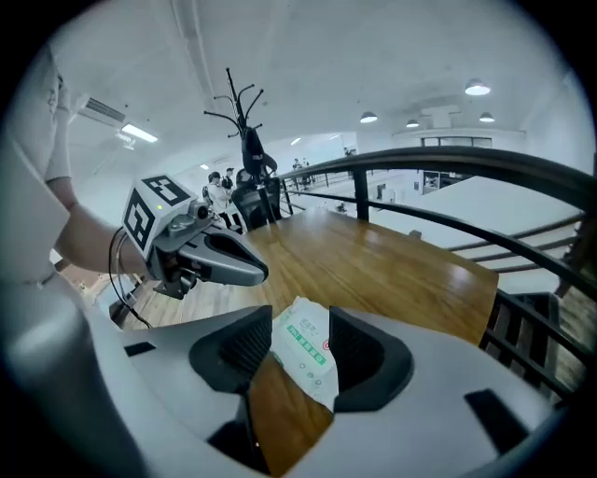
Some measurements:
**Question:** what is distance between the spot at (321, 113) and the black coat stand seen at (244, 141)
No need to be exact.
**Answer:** The 3D distance between the spot at (321, 113) and the black coat stand seen at (244, 141) comes to 4.5 metres.

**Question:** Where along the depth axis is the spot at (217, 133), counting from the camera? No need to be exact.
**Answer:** Measured from the camera, the spot at (217, 133) is 3.2 metres away.

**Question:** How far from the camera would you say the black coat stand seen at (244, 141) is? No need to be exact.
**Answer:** The estimated depth of the black coat stand seen at (244, 141) from the camera is 0.7 metres.

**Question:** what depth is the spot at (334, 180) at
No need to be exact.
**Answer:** The spot at (334, 180) sits 5.4 metres from the camera.

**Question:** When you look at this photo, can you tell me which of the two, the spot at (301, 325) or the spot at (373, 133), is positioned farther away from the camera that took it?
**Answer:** From the camera's viewpoint, the farther of the spot at (301, 325) and the spot at (373, 133) is the spot at (373, 133).

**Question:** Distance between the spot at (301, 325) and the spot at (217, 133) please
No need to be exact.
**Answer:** From the spot at (301, 325) to the spot at (217, 133) it is 4.9 metres.

